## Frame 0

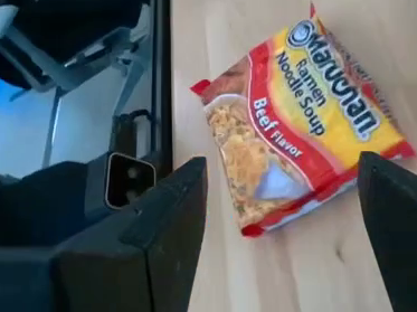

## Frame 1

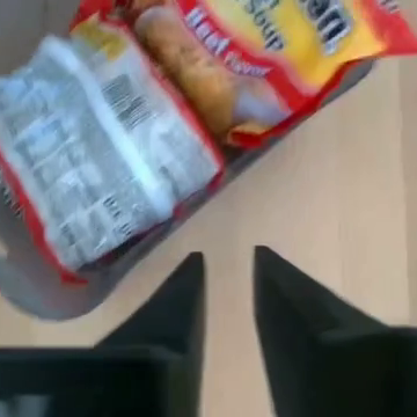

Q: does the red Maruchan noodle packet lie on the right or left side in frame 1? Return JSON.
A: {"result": "left"}
